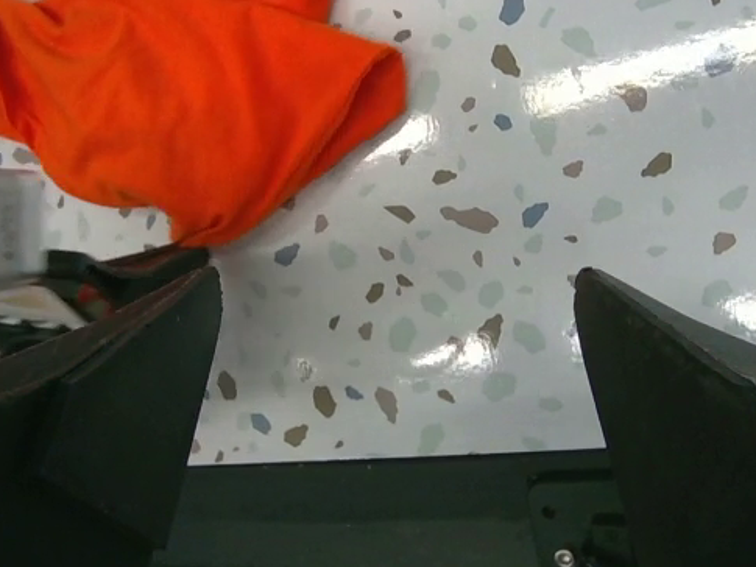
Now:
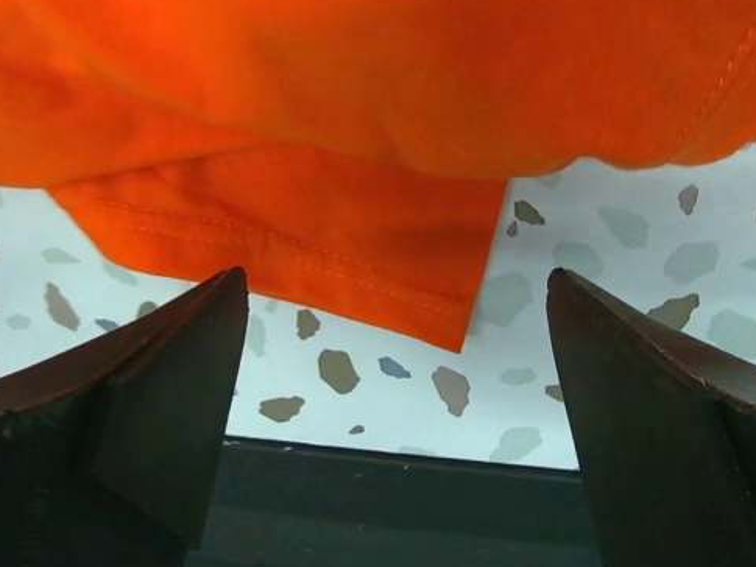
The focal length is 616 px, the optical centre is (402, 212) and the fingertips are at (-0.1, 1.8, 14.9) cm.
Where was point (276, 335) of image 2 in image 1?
[290, 381]
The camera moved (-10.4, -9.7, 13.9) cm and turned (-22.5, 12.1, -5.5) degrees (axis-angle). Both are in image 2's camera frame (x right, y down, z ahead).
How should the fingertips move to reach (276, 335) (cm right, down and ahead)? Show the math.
In image 1: (290, 381)
Lens distortion: small
Corrected for the turn = (290, 381) rotated by (22.5, -12.1, 5.5) degrees = (147, 118)
Disparity in y = 118 − 335 = -217 px
Pixels from centre = 118 − 212 = -94 px
Depth = (focal length × move down − pixels from centre × move ahead) / disparity = (616 × (-9.7) − (-94) × 13.9) / (-217) = (-5975.2 − (-1306.6)) / (-217) = -4668.6 / (-217) = 21.5 cm
Right of the camera = (x − centre x) × depth / focal length = (276 − 402) × 21.5 / 616 = -4.4 cm
Down from the camera = (y − centre y) × depth / focal length = (335 − 212) × 21.5 / 616 = 4.3 cm
Offset = (right, down, depth) − fingertips = (-4.4, 4.3, 21.5) − (-0.1, 1.8, 14.9) = (-4.3, 2.5, 6.6) cm
Between the fingers? no
